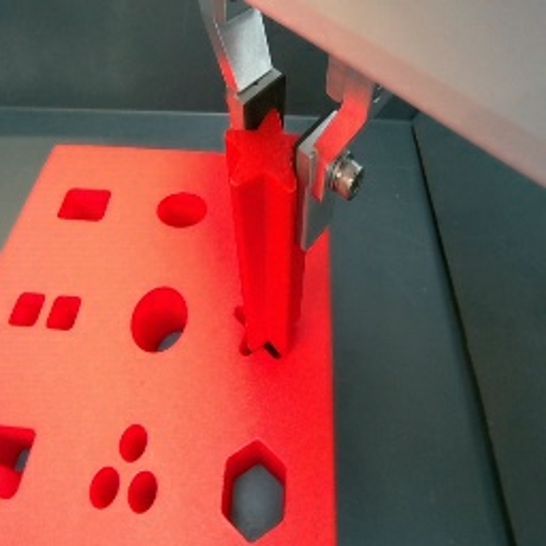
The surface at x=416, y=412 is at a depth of 23.8 cm.
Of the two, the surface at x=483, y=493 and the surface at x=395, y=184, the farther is the surface at x=395, y=184.
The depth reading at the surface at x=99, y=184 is 26.1 cm.
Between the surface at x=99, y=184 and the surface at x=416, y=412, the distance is 27.3 cm.
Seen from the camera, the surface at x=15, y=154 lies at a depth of 35.1 cm.
